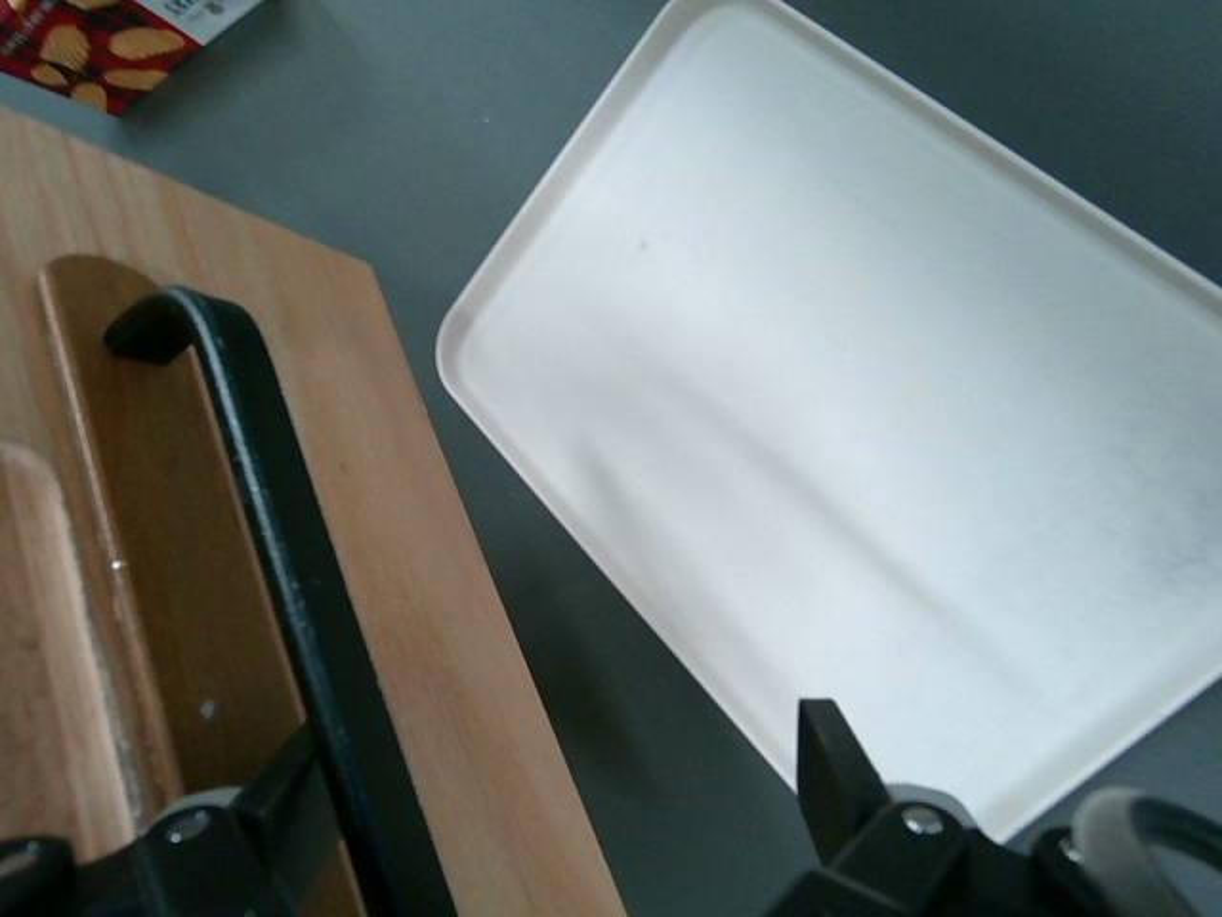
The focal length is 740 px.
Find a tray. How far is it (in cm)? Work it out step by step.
Pixel: (858, 421)
Edge pixels: (701, 684), (1054, 181)
Size in the image = sqrt((1054 - 701)^2 + (684 - 181)^2) = 615 px
Real size: about 27.8 cm
Depth = focal length * real size / size in the image = 740 * 27.8 / 615 = 33.5 cm
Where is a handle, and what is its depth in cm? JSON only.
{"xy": [287, 553], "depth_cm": 12.6}
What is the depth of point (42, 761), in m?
0.128
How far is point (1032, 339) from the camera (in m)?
0.313
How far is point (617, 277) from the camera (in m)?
0.398
